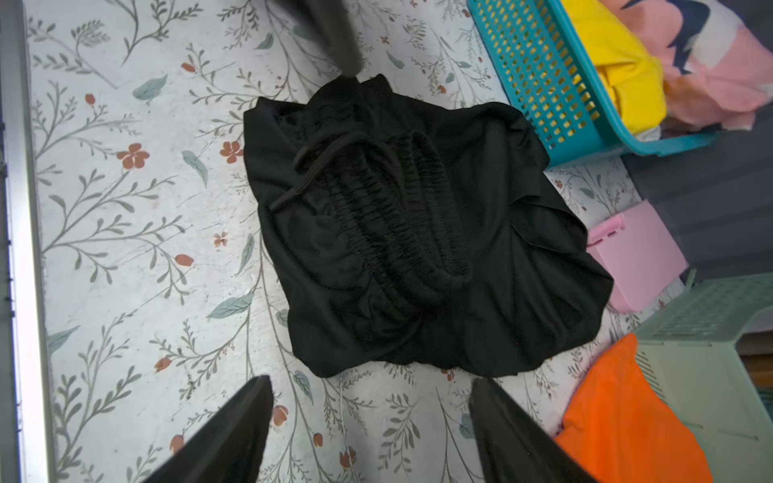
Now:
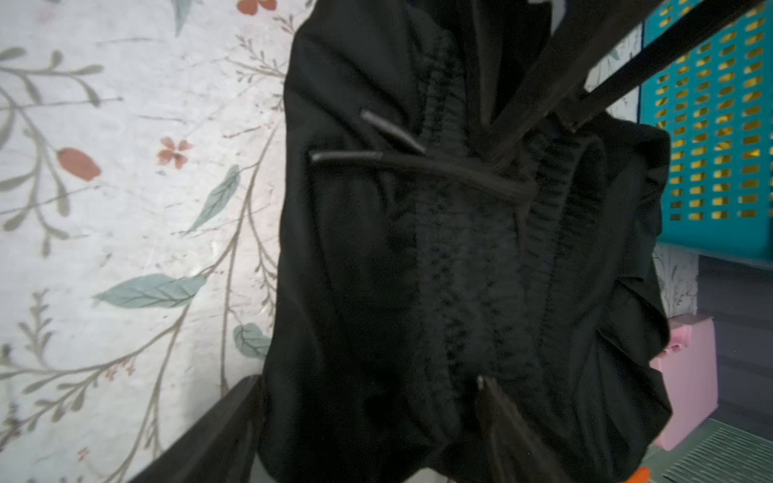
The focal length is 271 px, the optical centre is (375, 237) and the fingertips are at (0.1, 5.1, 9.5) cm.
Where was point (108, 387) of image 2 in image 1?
[225, 358]
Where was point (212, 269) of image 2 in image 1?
[255, 287]
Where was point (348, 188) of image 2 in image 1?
[293, 213]
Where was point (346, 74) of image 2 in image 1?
[272, 158]
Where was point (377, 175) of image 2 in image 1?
[302, 198]
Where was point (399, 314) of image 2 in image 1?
[346, 257]
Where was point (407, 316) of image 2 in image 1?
[351, 256]
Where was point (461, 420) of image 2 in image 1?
[406, 299]
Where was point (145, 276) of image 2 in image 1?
[226, 300]
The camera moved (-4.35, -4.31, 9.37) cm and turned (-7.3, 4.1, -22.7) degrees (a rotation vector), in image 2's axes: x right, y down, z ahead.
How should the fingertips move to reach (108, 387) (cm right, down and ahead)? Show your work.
In image 1: (225, 358)
Lens distortion: small
With the camera's turn undone = (225, 358) rotated by (7.3, -4.1, 22.7) degrees = (175, 254)
Parallax in y = 254 - 387 = -133 px
Pixels from centre = 254 - 237 = 17 px
Depth = (focal length * move down - pixels from centre * move ahead) / parallax = (271 * (-4.31) - 17 * 9.37) / (-133) = (-1168.01 - 159.29) / (-133) = -1327.3 / (-133) = 10.0 cm
Right of the camera ~ -9.9 cm
Down from the camera ~ 5.2 cm
Offset = (right, down, depth) - fingertips = (-9.9, 5.2, 10.0) - (0.1, 5.1, 9.5) = (-10.0, 0.1, 0.5) cm
Between the fingers? no
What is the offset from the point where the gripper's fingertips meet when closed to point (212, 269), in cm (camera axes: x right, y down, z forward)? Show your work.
In image 1: (255, 287)
Lens distortion: small
With the camera's turn undone = (255, 287) rotated by (7.3, -4.1, 22.7) degrees = (228, 199)
Parallax in y = 199 - 269 = -70 px
Pixels from centre = 199 - 237 = -38 px
Depth = (focal length * move down - pixels from centre * move ahead) / parallax = (271 * (-4.31) - (-38) * 9.37) / (-70) = (-1168.01 - (-356.06)) / (-70) = -811.95 / (-70) = 11.6 cm
Right of the camera = (x - centre x) * depth / focal length = (212 - 375) * 11.6 / 271 = -7.0 cm
Down from the camera = (y - centre y) * depth / focal length = (269 - 237) * 11.6 / 271 = 1.4 cm
Offset = (right, down, depth) - fingertips = (-7.0, 1.4, 11.6) - (0.1, 5.1, 9.5) = (-7.1, -3.7, 2.1) cm
Between the fingers? no
